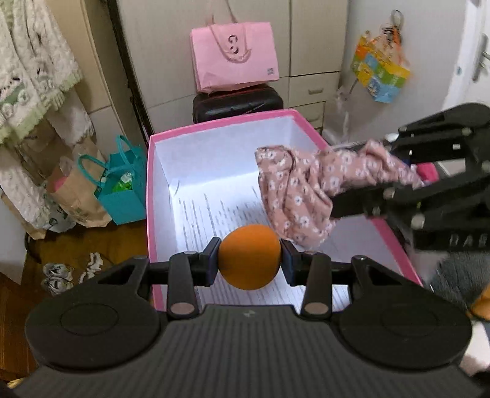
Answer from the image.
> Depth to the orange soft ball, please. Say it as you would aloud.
One hundred twenty-three millimetres.
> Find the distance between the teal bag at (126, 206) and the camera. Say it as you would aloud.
Eight hundred six millimetres.
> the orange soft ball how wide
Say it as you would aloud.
Thirty-five millimetres.
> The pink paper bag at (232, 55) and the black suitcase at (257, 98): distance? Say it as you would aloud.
One hundred ninety-seven millimetres.
